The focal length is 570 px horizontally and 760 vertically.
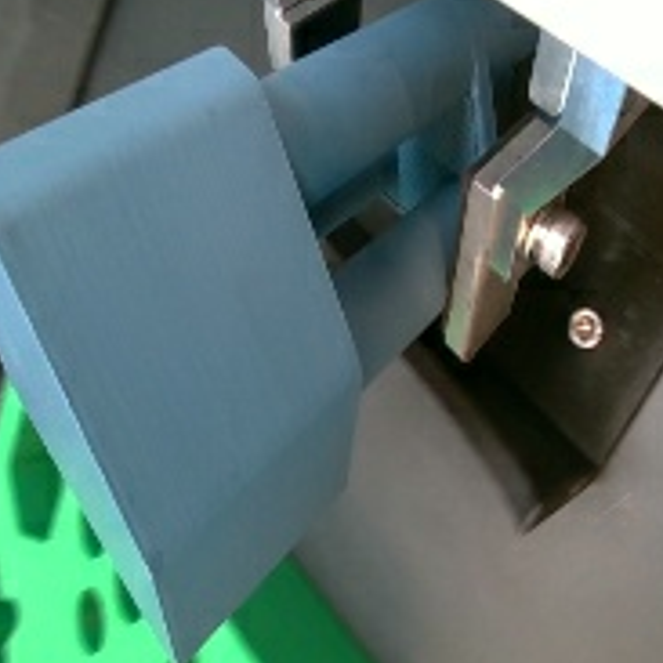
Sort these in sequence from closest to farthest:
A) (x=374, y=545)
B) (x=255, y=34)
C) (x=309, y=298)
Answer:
(x=309, y=298)
(x=374, y=545)
(x=255, y=34)

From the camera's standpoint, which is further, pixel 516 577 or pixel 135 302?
pixel 516 577

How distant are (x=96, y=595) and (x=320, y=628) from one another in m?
0.110

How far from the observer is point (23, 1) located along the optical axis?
1.104ft

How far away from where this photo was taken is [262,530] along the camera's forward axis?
0.103 meters

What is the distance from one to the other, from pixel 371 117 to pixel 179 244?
0.053m

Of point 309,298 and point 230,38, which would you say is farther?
point 230,38

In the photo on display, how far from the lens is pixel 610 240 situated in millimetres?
175

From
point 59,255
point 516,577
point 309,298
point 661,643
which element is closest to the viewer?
point 59,255

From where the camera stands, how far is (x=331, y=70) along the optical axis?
122 millimetres

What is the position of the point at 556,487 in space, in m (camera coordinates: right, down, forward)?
(0.054, 0.028, 0.134)

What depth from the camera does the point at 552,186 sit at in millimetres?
120

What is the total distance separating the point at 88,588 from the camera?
25.7cm

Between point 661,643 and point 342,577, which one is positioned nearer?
point 661,643

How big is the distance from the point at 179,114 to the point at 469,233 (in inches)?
2.53

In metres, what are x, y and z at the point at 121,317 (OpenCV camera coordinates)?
(-0.031, -0.002, 0.085)

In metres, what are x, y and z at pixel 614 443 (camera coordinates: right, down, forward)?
(0.088, 0.026, 0.172)

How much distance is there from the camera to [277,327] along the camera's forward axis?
0.098 metres

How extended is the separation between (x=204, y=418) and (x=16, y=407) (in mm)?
250

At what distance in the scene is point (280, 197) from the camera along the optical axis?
101 mm

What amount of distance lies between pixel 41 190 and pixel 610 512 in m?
0.172

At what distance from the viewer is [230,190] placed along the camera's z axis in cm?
9.6
